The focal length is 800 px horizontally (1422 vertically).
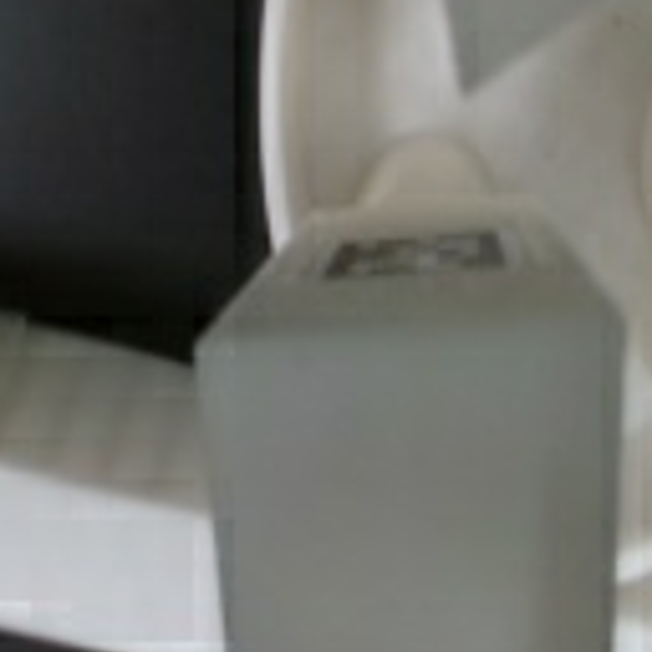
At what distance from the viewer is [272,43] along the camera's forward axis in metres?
0.123

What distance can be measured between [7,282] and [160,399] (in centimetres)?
3.6

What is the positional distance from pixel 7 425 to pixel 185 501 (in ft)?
0.116

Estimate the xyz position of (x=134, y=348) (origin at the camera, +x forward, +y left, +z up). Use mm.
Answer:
(176, 41, -3)

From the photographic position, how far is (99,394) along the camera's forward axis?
0.165 meters

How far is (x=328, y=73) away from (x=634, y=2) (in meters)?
0.054

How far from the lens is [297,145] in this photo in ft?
0.439

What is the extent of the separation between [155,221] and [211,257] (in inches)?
0.47

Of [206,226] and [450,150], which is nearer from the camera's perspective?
[450,150]

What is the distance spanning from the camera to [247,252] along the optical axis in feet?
0.550

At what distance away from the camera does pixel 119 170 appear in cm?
16.5

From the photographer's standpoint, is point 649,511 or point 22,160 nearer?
point 649,511

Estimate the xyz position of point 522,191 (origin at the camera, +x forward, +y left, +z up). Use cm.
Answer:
(15.0, -3.7, 1.4)

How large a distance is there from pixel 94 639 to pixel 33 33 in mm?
67

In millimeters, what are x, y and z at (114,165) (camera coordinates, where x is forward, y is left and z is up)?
(165, 43, 18)

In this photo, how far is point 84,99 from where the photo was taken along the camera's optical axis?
0.531ft

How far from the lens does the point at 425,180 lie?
14.5cm

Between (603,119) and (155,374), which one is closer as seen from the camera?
(603,119)

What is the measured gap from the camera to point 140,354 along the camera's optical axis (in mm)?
175

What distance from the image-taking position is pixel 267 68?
0.409ft

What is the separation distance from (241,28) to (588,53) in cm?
6.5
